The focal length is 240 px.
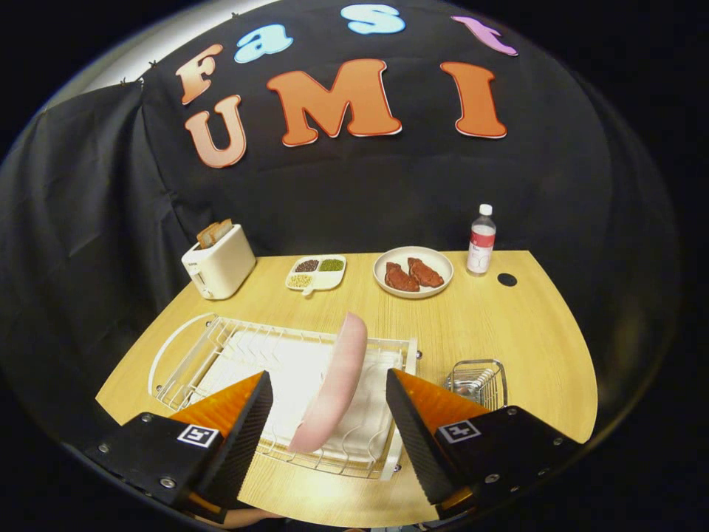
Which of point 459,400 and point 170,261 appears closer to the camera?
point 459,400

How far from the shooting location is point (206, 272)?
52.6cm

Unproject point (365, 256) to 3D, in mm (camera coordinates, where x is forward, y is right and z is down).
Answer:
(715, 35, -31)

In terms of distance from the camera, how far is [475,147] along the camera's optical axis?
533 mm

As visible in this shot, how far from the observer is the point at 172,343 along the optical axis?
446mm

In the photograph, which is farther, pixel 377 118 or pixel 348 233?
pixel 348 233

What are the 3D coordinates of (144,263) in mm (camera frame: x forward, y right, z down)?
(737, -877, -25)

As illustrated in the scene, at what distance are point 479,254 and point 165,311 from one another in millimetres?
896

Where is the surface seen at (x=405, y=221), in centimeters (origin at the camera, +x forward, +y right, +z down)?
(71.6, 15.8, -15.6)

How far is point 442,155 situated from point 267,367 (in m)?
0.715

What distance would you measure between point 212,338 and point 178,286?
2.155ft

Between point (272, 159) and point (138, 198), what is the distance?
2.025 ft

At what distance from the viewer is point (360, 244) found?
31.48 inches

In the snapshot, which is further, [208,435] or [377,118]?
[377,118]

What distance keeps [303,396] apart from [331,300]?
273mm

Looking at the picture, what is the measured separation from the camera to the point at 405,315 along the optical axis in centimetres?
48.2

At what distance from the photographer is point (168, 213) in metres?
0.788

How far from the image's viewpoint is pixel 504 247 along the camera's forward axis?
69.1 cm

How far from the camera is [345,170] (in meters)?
0.655

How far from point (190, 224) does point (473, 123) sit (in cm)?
113.5

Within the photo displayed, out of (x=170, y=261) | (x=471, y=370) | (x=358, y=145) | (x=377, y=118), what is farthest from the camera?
(x=170, y=261)

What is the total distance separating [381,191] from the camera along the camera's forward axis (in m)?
0.674

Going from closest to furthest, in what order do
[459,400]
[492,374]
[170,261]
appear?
1. [459,400]
2. [492,374]
3. [170,261]
